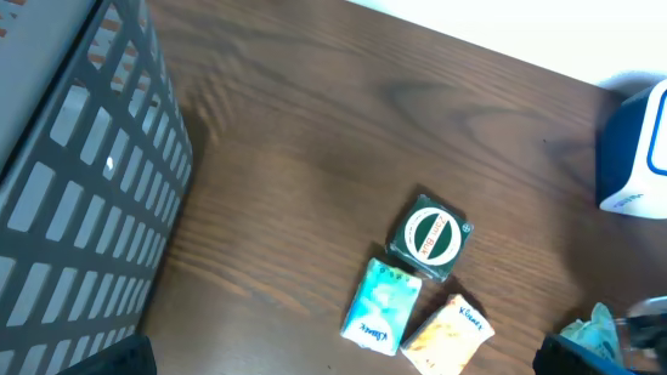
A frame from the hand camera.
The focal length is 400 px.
Taking the grey basket at x=73, y=151 as the fixed target, in which direction, right or left, must the yellow snack bag at x=442, y=345 travel within the frame?

left

Given the grey basket at x=73, y=151, is the mint packet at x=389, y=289 down or up from it in the picture?

down

In the wrist camera image, does the grey basket at x=73, y=151 need to be moved right or left to be at the mint packet?

right

to bring the yellow snack bag at x=442, y=345 to the grey basket at x=73, y=151, closer to camera or farther from camera?

closer

quick depth q: does the grey basket at x=73, y=151 need to go farther from the cam or closer to the cam to get to the mint packet?

farther

On screen, is the yellow snack bag at x=442, y=345 positioned down or up compared with the grey basket at x=73, y=151?

down

